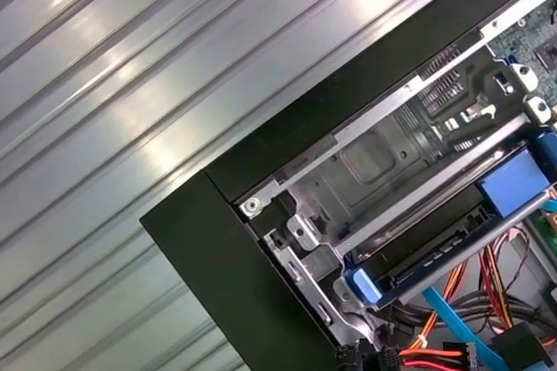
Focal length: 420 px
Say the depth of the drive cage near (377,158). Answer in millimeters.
346mm
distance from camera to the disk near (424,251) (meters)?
0.196m
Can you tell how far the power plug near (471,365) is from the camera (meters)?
0.187m
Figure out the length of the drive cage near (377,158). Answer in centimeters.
14.0cm
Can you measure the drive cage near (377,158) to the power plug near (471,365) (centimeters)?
19.6cm
